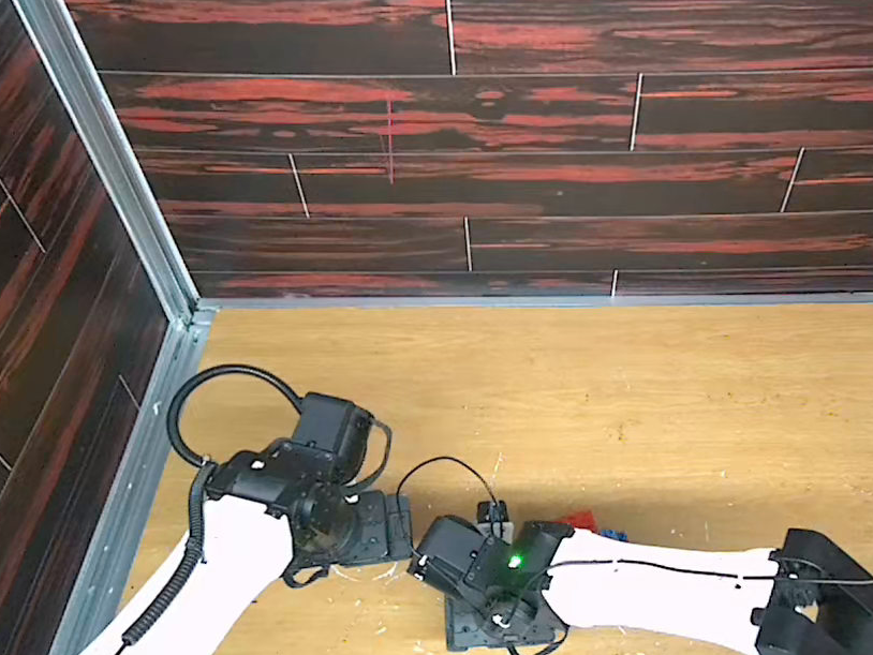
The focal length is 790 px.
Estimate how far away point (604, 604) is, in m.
0.578
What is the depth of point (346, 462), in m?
0.675
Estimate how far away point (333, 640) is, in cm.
89.8
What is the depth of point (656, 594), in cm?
55.4
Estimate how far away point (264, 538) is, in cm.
54.2
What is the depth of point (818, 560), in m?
0.512
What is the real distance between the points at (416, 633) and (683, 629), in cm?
43.4
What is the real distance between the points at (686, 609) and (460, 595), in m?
0.233
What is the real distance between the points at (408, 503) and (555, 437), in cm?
33.9
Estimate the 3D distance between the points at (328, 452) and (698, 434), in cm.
58.2
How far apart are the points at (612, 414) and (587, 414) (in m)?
0.038
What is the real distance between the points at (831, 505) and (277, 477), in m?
0.722
